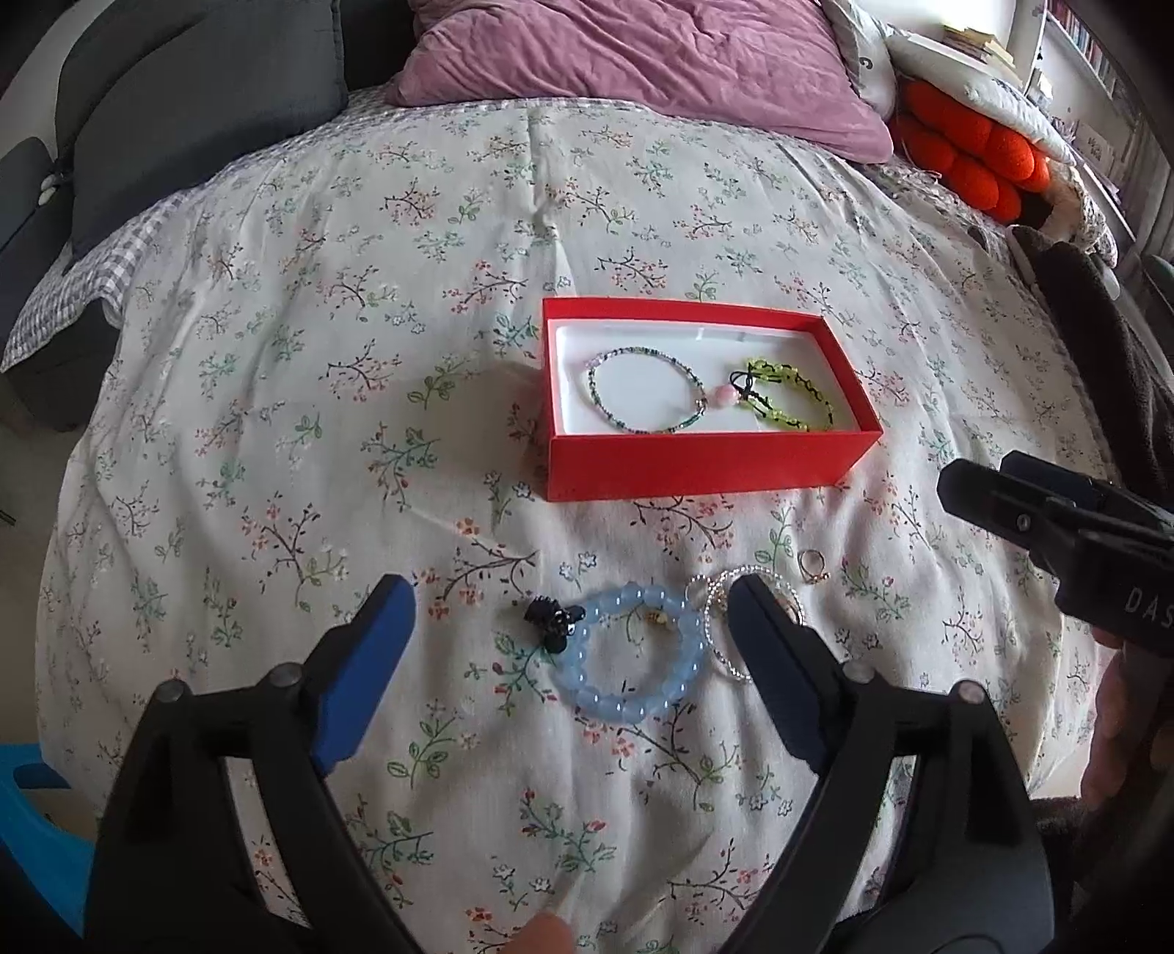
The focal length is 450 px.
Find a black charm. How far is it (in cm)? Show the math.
Pixel: (552, 617)
Opposite edges: (527, 607), (569, 632)
Apparent size = sqrt((569 - 527)^2 + (632 - 607)^2) = 49 px
True size: about 2.2 cm
Depth = focal length * true size / apparent size = 450 * 2.2 / 49 = 20.2 cm
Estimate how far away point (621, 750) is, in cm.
17.3
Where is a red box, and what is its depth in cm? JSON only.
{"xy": [588, 465], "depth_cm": 20.4}
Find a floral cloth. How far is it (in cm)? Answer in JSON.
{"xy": [320, 405], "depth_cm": 25.2}
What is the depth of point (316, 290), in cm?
30.6
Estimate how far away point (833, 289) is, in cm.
33.7
